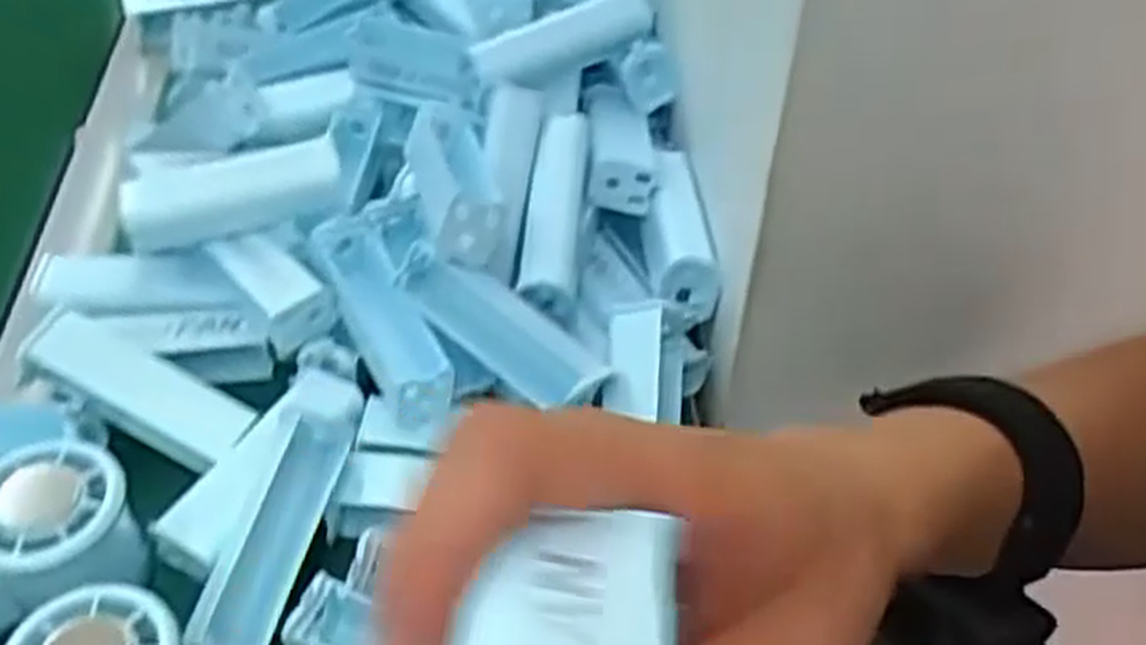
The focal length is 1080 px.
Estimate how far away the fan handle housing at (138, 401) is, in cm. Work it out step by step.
Edges: (31, 332), (233, 445)
Actual span: about 10.1 cm
Apparent span = sqrt((233 - 31)^2 + (445 - 332)^2) = 231 px
Distance = focal length * actual span / apparent span = 1080 * 10.1 / 231 = 47.2 cm
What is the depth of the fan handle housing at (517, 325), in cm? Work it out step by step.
Edges: (407, 255), (589, 402)
Actual span: about 10.1 cm
Apparent span = sqrt((589 - 407)^2 + (402 - 255)^2) = 234 px
Distance = focal length * actual span / apparent span = 1080 * 10.1 / 234 = 46.6 cm
